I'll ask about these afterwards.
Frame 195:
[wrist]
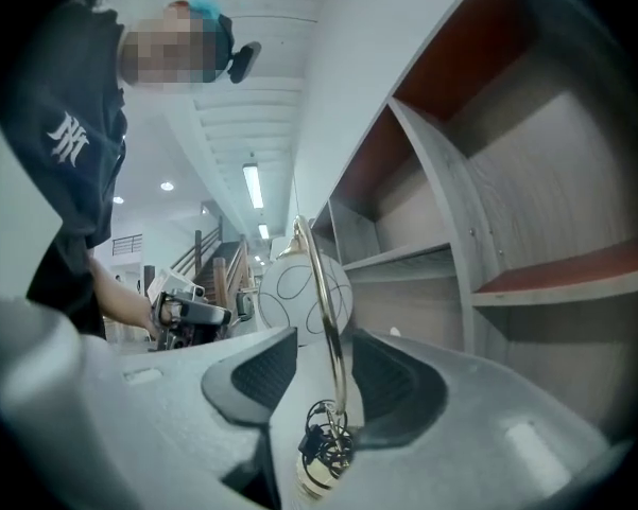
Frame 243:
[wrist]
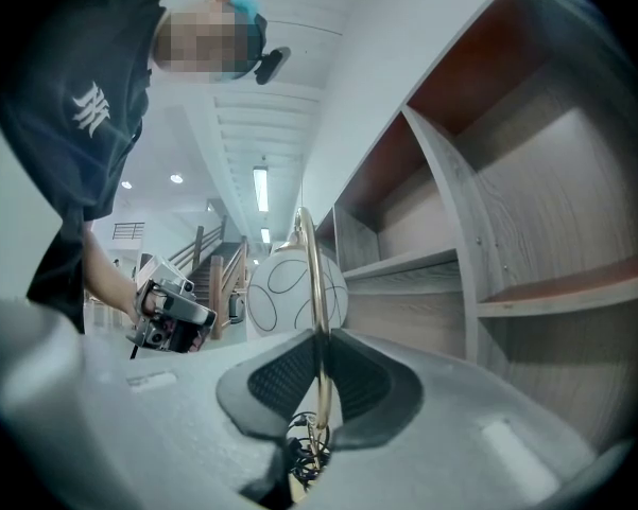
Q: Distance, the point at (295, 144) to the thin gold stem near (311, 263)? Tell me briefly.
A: ~2397 mm
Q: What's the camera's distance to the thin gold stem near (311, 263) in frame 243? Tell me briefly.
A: 110 mm.
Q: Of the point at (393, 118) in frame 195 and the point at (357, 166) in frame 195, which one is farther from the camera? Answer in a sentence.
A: It would be the point at (357, 166) in frame 195.
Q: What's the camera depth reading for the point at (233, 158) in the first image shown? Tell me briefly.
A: Approximately 2004 mm.
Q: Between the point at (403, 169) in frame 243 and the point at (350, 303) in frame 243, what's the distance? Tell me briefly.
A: Close to 506 mm.
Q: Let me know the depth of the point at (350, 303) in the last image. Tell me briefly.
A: Roughly 623 mm from the viewpoint.
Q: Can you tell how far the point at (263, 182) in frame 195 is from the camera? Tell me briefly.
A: Approximately 2757 mm.
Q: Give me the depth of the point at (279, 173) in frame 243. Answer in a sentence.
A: The point at (279, 173) in frame 243 sits about 2478 mm away.
